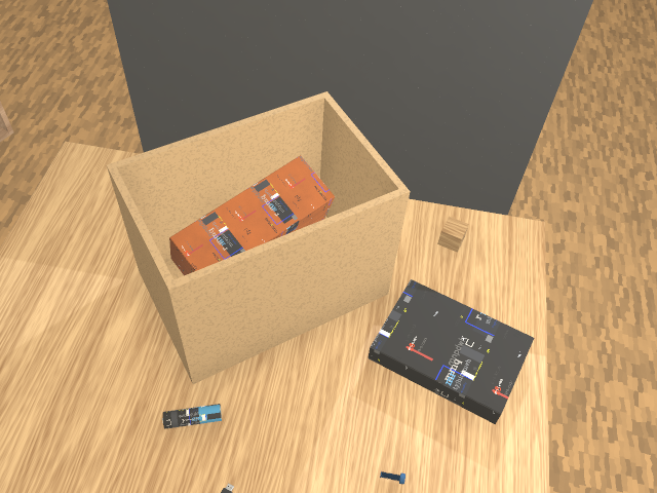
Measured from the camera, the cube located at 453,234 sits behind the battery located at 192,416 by 17.6 centimeters.
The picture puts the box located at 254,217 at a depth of 79.6 centimeters.
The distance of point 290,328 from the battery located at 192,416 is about 16.7 centimeters.
